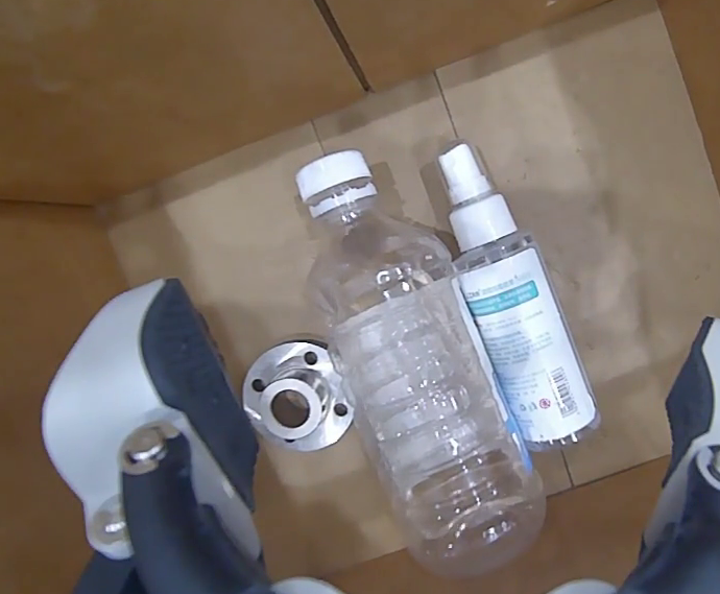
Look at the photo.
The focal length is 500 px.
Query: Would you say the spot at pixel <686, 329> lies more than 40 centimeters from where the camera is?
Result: no
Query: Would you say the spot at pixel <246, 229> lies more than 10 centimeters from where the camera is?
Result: yes
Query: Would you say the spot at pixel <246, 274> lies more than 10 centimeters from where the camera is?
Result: yes
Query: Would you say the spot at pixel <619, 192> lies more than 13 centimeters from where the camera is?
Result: yes
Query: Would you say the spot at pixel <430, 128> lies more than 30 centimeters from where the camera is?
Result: no
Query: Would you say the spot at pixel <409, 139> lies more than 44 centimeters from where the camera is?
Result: no
